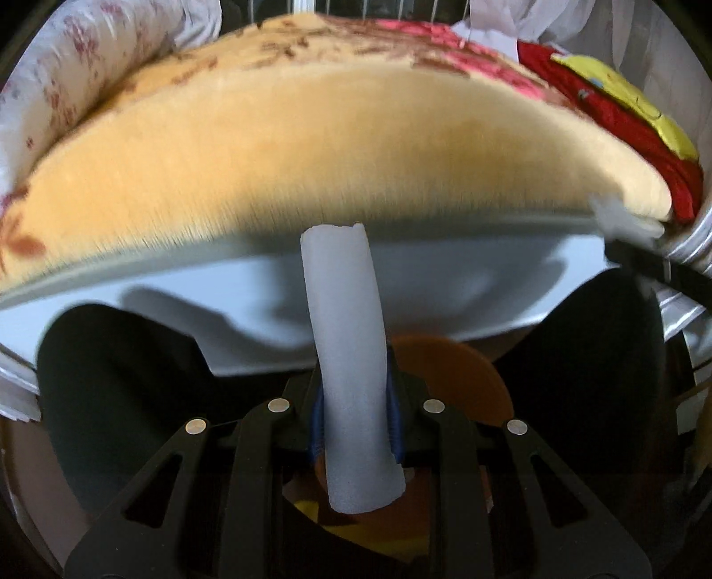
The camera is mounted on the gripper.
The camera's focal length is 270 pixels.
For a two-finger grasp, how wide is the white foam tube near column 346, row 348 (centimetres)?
2.3 centimetres
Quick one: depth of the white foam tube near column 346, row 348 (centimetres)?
9.1 centimetres
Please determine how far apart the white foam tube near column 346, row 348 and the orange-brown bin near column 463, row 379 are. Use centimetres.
32.0 centimetres
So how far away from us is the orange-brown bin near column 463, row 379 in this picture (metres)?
0.352 metres
